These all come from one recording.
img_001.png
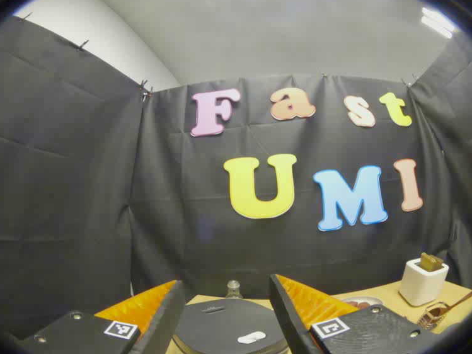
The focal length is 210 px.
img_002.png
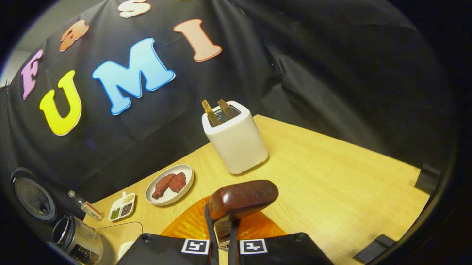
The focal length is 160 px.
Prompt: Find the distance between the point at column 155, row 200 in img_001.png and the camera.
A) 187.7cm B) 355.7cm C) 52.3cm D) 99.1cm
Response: D) 99.1cm

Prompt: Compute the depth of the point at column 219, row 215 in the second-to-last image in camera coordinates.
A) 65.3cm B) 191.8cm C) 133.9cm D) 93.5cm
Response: D) 93.5cm

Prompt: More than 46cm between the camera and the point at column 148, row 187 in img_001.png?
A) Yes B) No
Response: A) Yes

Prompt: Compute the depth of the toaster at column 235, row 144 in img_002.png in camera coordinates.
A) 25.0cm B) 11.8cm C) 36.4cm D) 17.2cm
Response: C) 36.4cm

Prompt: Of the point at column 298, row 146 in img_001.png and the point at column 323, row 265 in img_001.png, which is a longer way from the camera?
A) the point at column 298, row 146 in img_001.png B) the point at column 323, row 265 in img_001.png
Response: A) the point at column 298, row 146 in img_001.png

